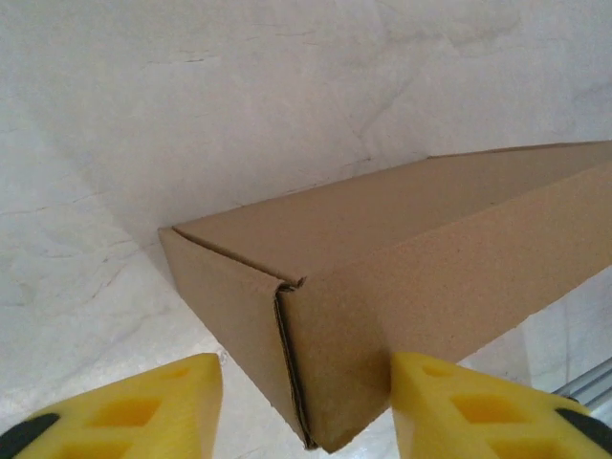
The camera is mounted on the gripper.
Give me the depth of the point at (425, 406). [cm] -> Roughly 6.9 centimetres.
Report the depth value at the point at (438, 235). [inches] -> Roughly 3.8 inches.
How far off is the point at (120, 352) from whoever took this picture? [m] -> Roughly 0.194 metres.
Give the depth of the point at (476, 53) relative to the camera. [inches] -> Roughly 11.7 inches.
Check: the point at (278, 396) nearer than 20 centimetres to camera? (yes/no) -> Yes.
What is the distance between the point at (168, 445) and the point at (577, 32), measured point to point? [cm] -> Roughly 47.9 centimetres.
